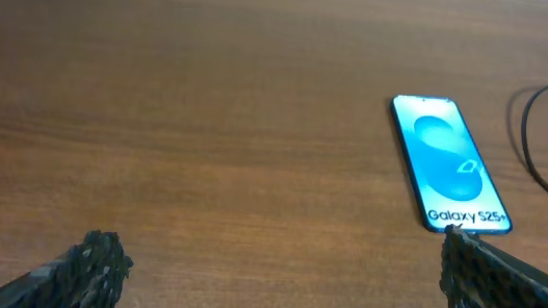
**Question:** sideways move needed to align with the phone at pixel 459,201? Reply in plain English.
**Answer:** Close to 15.2 cm to the right.

**Question:** How far off is the phone at pixel 459,201 from whoever took this picture? Reply in plain English.
**Answer:** 29.4 cm or so.

